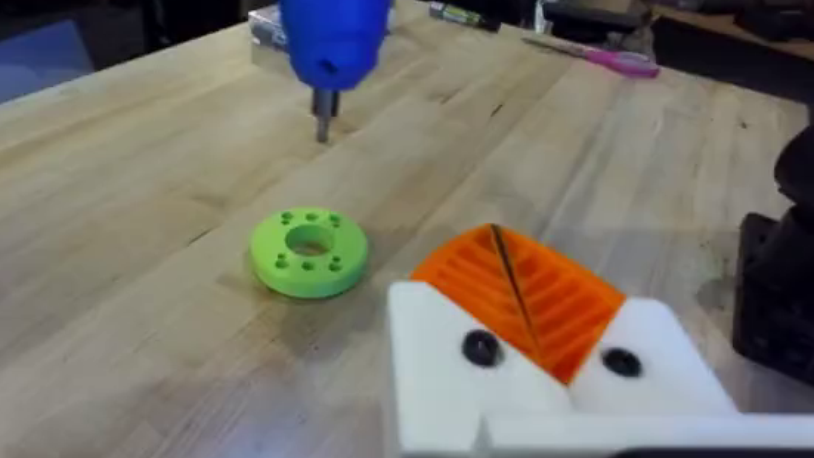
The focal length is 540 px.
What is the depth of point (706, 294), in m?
0.430
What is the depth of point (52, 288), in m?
0.373
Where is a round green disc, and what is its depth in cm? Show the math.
Location: (309, 241)
Endpoints: (251, 252), (367, 252)
Size in the image = 367 − 251 = 116 px
Real size ≈ 8.5 cm
Depth = focal length × real size ÷ size in the image = 540 × 8.5 ÷ 116 = 39.6 cm
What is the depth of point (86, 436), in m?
0.292
